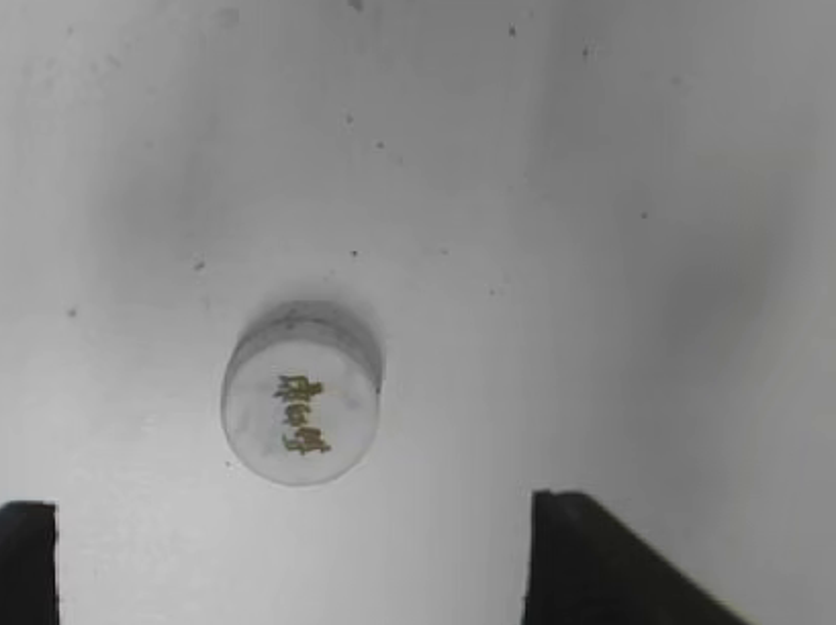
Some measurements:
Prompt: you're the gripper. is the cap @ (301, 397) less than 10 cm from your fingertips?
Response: Yes.

